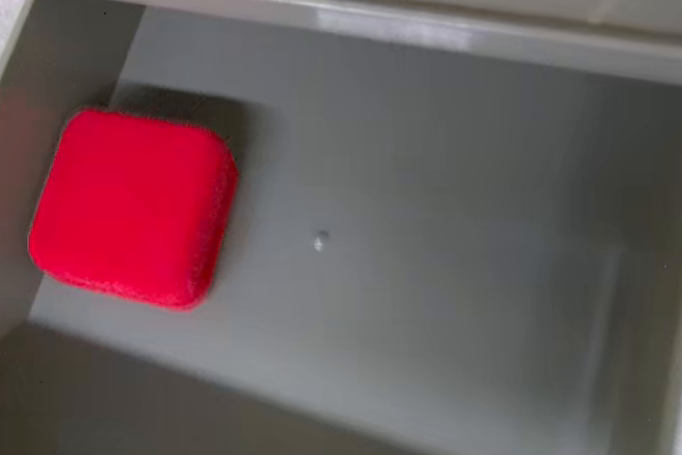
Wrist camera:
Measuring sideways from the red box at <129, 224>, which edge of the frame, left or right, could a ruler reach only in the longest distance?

right

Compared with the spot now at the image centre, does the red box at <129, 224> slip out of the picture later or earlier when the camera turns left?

later

